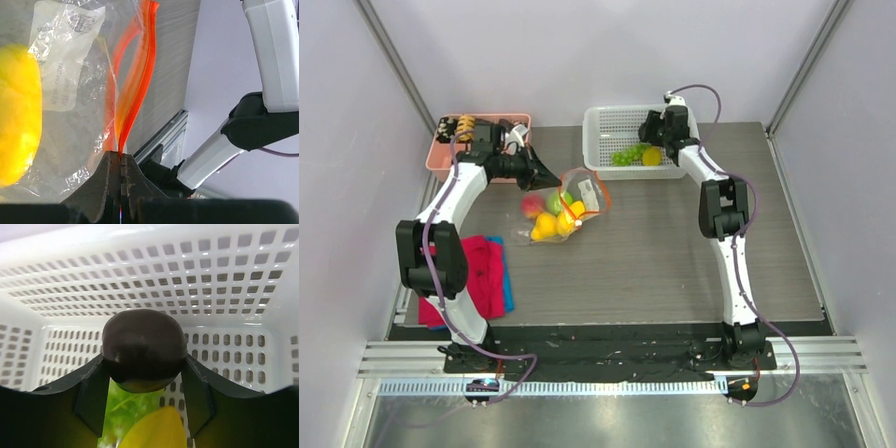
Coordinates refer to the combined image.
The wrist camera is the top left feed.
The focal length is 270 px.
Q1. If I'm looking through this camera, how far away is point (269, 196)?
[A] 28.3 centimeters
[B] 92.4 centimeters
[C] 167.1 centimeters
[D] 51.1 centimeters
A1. B

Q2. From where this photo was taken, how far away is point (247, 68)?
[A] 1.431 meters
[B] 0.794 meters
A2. B

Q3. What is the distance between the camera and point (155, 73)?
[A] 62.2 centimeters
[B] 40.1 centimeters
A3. A

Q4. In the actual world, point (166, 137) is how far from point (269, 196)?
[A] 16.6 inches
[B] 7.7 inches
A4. A

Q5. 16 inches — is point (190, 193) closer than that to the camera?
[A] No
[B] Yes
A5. A

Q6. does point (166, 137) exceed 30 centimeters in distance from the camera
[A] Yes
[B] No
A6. A

